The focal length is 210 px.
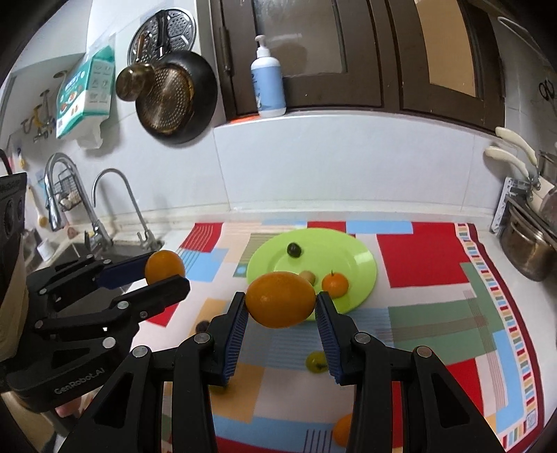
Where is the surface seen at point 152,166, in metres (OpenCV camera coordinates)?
(-0.342, -0.195, 0.470)

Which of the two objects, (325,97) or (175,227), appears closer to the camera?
(325,97)

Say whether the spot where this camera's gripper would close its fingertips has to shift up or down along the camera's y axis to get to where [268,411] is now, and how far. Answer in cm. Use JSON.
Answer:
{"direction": "down", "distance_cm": 15.8}

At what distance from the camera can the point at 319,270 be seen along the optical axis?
0.36m

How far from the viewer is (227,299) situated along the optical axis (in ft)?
1.10

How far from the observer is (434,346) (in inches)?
8.27

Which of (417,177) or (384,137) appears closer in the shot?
(384,137)

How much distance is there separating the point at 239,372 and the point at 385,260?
0.31 meters

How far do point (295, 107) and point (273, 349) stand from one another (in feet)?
1.52

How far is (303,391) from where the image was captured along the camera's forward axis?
0.666 feet

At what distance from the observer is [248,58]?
1.132ft

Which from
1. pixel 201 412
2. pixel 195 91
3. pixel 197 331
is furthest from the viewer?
pixel 195 91

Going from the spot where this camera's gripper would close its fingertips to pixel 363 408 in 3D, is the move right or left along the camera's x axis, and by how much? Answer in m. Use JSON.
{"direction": "right", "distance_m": 0.021}

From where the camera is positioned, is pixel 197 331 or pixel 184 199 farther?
pixel 184 199

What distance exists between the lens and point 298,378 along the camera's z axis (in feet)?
0.72

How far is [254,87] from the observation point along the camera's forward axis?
349 millimetres

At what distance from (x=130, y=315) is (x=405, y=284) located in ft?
1.20

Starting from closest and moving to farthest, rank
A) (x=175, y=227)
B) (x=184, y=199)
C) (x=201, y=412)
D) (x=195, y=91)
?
1. (x=201, y=412)
2. (x=195, y=91)
3. (x=184, y=199)
4. (x=175, y=227)

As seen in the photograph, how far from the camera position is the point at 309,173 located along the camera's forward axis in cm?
42.8

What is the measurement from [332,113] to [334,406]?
47.1cm

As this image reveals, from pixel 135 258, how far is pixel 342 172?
0.40 meters

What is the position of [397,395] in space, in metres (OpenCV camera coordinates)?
(0.135, 0.181, 0.173)

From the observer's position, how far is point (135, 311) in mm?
88

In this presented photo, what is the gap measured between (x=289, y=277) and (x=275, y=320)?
2.2cm

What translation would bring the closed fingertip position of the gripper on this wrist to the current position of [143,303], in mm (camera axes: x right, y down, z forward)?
(-76, -2, -34)

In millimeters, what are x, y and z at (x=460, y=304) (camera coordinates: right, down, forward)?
(294, 107, 249)

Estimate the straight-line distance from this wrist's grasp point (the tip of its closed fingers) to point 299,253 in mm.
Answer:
263
